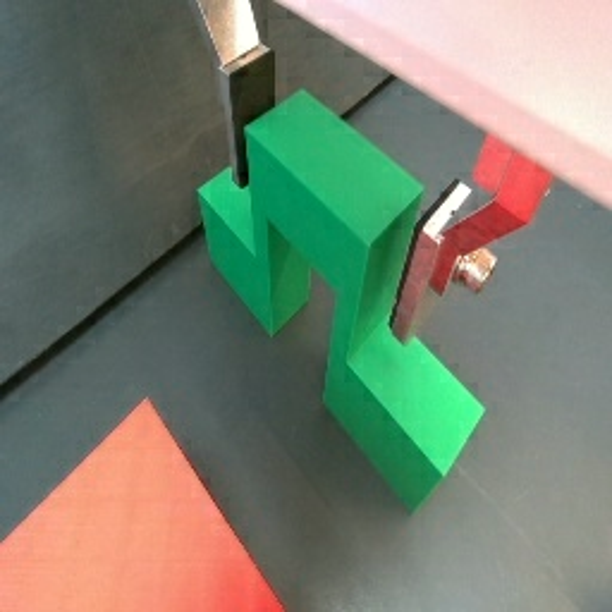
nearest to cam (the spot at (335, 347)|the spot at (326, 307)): The spot at (335, 347)
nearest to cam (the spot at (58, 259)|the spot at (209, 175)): The spot at (58, 259)
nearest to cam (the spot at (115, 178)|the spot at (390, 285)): The spot at (390, 285)
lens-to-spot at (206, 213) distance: 21 centimetres
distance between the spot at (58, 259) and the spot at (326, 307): 15 centimetres
